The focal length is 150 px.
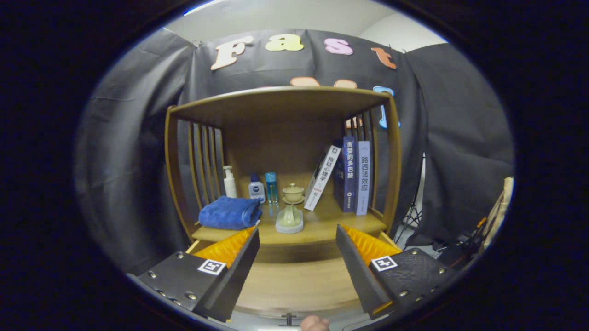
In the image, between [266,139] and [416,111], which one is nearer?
[266,139]

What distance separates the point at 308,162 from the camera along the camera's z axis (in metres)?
0.628

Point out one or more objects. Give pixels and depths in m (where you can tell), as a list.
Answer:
- flat wooden drawer panel (295, 285)
- blue folded towel (229, 213): 0.359 m
- small dark knob (288, 317)
- cabinet (390, 165): 0.314 m

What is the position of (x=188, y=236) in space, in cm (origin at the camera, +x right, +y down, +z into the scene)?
(-29.0, 19.6, 28.4)

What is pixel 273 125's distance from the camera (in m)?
0.596

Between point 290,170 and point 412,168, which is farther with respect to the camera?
point 412,168

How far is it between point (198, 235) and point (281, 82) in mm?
779

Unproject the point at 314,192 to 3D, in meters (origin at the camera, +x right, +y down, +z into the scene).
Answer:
(0.052, 0.076, 0.476)

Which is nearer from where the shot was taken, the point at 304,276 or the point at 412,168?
the point at 304,276

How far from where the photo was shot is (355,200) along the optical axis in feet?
1.379

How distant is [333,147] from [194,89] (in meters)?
0.828

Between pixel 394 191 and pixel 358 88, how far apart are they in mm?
679

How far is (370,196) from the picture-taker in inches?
16.27

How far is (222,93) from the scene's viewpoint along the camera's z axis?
59.5cm

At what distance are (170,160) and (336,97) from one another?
42.8 centimetres

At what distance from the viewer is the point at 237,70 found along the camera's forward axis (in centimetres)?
58.3

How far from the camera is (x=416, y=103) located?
68.5 centimetres

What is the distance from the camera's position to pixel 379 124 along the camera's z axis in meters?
0.681
